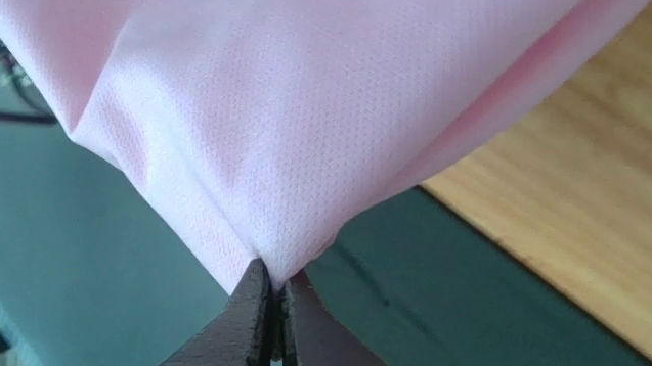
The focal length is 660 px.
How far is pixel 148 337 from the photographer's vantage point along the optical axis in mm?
490

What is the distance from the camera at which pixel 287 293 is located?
0.116 meters

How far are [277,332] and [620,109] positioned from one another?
165 millimetres

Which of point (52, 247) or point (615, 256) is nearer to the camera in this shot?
point (615, 256)

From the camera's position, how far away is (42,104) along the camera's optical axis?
0.489 meters

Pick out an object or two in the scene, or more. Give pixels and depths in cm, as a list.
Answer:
- pink cloth (331, 9): 14.8 cm

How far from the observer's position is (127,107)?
162 mm

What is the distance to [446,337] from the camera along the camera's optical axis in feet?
0.956

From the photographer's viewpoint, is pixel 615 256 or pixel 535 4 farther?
pixel 615 256

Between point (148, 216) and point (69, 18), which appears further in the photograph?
point (148, 216)

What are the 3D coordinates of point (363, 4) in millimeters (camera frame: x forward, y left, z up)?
(146, -8, 39)

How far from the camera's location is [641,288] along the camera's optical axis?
0.756 ft

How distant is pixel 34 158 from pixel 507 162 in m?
0.422

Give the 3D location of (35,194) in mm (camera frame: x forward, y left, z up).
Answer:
(559, 254, -10)

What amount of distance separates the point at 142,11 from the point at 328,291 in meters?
0.187

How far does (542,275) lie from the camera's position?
0.833 feet

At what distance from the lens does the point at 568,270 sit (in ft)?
0.807

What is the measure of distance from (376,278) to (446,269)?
40 millimetres
